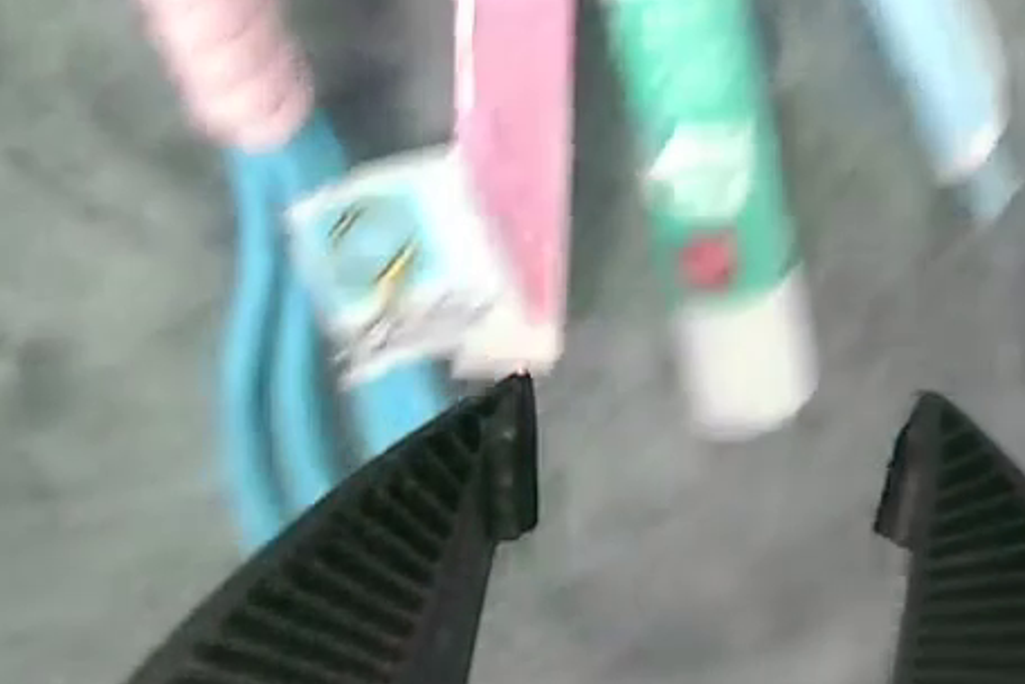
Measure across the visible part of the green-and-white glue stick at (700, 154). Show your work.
Actual span ≈ 2.1 cm
Edge pixels: (642, 165), (777, 140)
Apparent span = sqrt((777 - 642)^2 + (165 - 140)^2) = 137 px
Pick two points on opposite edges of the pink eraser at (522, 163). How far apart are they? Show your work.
Actual span ≈ 1.5 cm
Edge pixels: (465, 162), (573, 165)
Apparent span = sqrt((573 - 465)^2 + (165 - 162)^2) = 108 px
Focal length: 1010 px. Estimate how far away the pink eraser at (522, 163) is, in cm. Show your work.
Depth = focal length * actual span / apparent span = 1010 * 1.5 / 108 = 14.0 cm
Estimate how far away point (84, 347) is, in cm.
16.2
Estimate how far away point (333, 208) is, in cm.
14.5
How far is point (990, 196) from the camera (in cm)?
17.2
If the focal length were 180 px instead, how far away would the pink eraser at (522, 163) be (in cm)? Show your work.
Depth = focal length * actual span / apparent span = 180 * 1.5 / 108 = 2.5 cm
